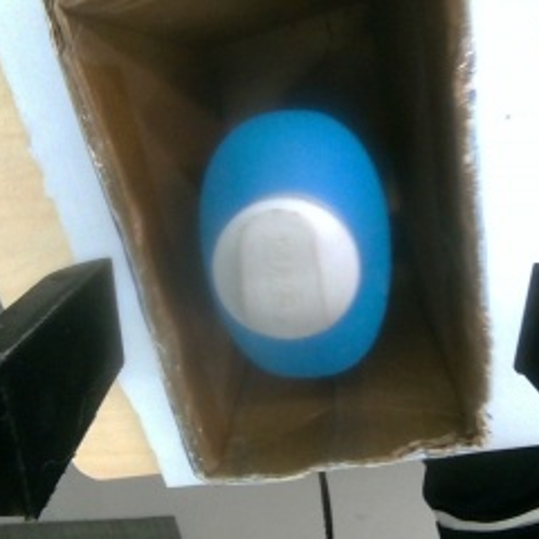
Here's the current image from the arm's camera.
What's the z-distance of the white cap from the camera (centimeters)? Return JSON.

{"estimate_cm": 9.9}

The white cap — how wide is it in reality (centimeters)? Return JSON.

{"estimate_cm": 3.1}

